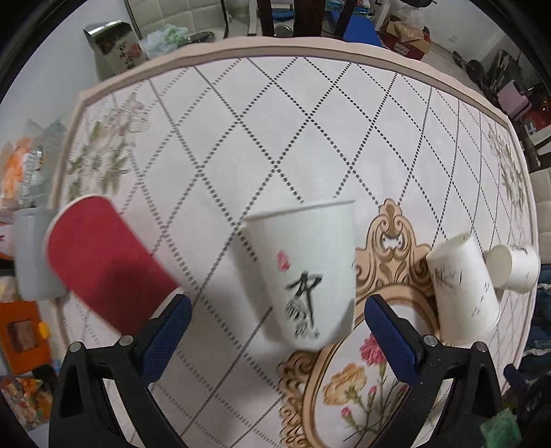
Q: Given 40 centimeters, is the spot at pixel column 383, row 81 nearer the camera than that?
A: yes
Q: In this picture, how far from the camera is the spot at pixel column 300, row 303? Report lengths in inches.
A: ~4.4 inches
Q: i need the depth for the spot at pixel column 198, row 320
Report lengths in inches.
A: ~6.5 inches
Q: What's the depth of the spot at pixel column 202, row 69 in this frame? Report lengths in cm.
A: ~18.7 centimeters
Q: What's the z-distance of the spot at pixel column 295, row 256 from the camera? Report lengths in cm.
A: ~10.9 centimeters
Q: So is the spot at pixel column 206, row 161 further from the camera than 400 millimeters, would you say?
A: no
